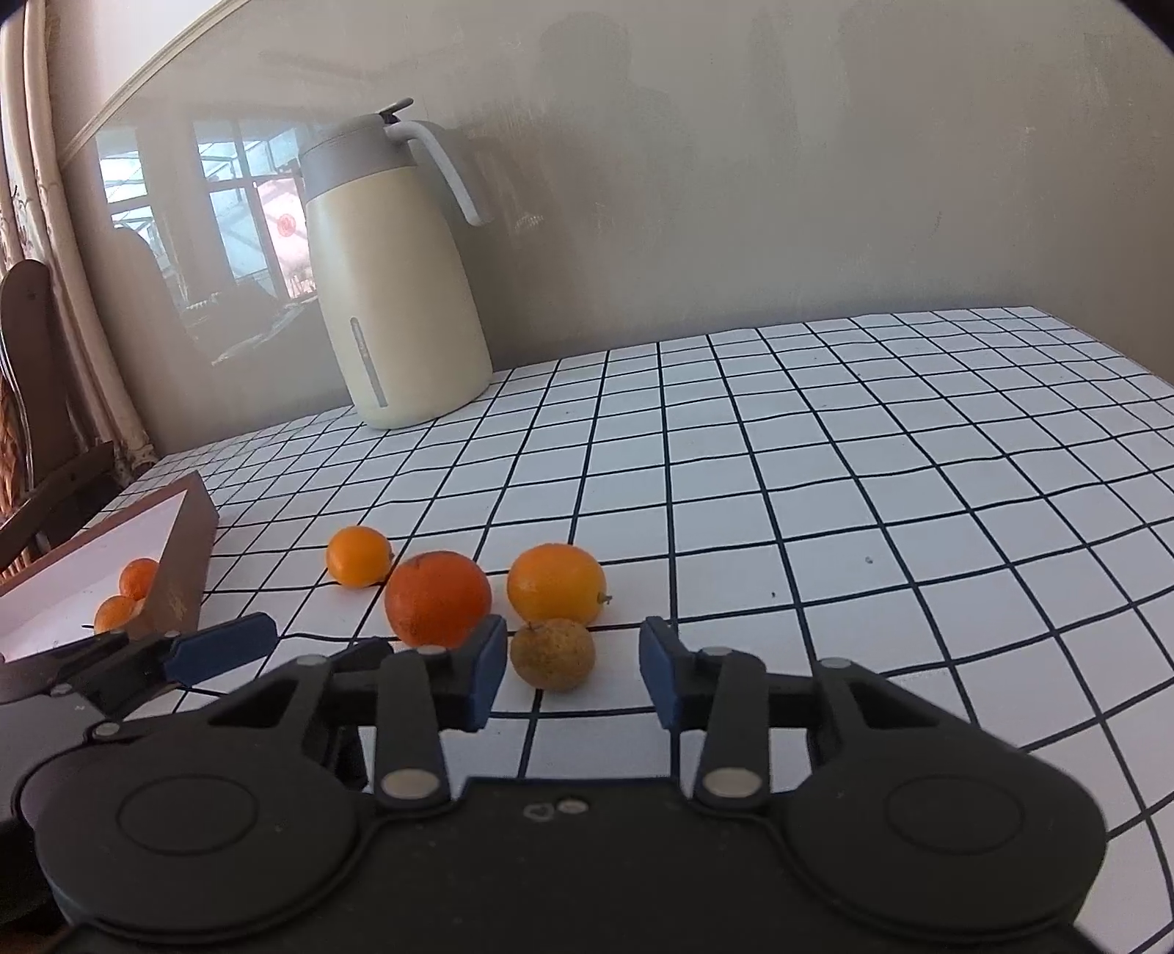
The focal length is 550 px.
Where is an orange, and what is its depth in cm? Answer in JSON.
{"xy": [438, 594], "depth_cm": 19.7}
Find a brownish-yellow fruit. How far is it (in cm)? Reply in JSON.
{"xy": [552, 654], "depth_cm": 16.9}
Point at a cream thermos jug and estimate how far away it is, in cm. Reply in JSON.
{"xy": [389, 276], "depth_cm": 39.1}
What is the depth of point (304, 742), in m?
0.063
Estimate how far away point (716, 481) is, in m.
0.274
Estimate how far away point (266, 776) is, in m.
0.052
